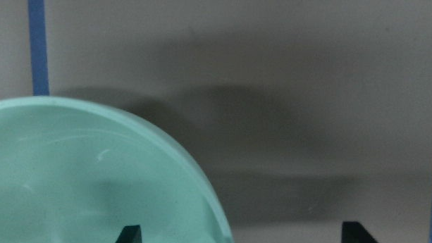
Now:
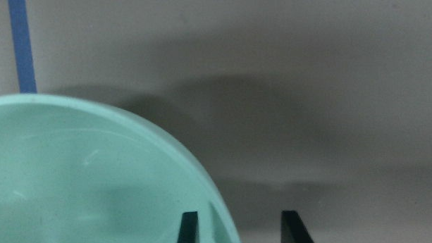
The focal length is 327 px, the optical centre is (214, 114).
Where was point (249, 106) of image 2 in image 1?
[248, 115]
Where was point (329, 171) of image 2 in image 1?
[320, 180]
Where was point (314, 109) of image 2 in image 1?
[309, 121]
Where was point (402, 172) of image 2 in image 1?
[389, 184]
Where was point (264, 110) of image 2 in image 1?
[262, 120]
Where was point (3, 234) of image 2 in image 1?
[9, 224]
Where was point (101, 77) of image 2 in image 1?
[110, 81]
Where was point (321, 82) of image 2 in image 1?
[316, 96]
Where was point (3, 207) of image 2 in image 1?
[11, 198]
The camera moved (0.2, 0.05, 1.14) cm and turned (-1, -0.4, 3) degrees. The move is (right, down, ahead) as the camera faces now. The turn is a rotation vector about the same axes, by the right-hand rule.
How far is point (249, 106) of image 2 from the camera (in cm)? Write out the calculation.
Same point in image 1: (248, 115)
Lens distortion: small
With the camera's turn undone = (248, 115) rotated by (1, 0.4, -3) degrees = (250, 107)
Shift in x = 250 - 249 = 1 px, too small to triangulate
Depth ~ 17.6 cm
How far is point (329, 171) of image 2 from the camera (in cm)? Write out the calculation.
Same point in image 1: (320, 180)
Lens distortion: small
With the camera's turn undone = (320, 180) rotated by (1, 0.4, -3) degrees = (325, 169)
Shift in x = 325 - 329 = -4 px, too small to triangulate
Depth ~ 18.0 cm
